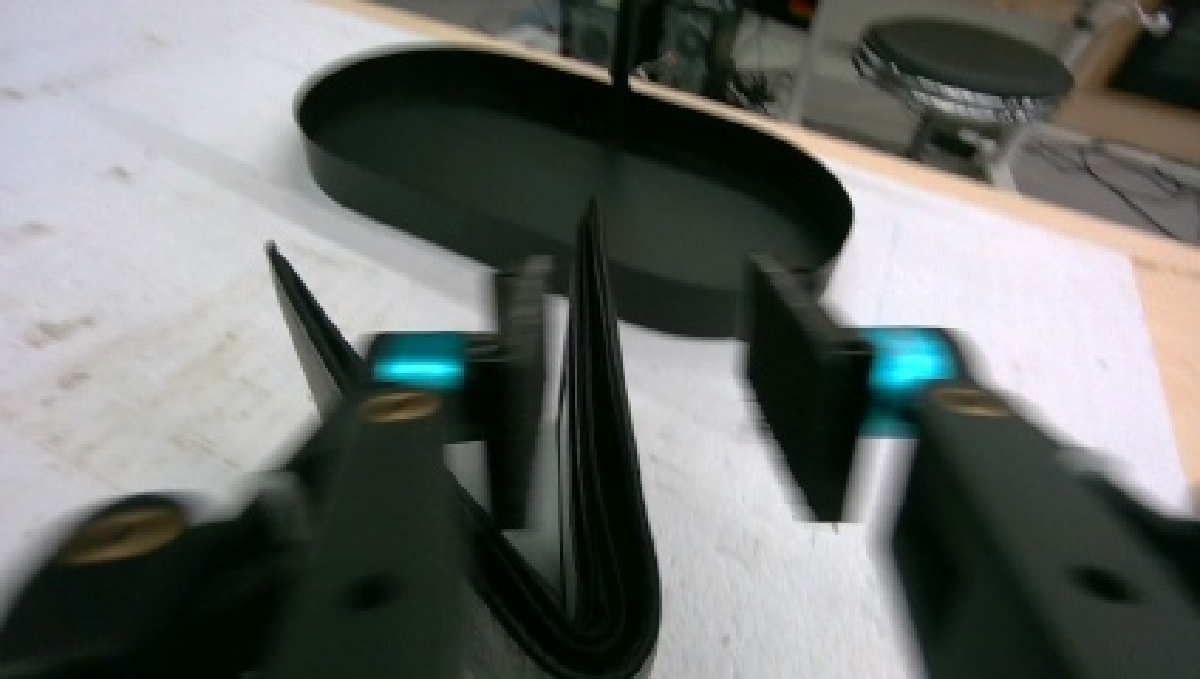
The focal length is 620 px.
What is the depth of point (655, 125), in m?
0.364
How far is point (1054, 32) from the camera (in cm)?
144.7
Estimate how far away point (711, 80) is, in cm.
168.3
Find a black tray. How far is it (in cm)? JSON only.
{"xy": [468, 142], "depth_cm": 36.3}
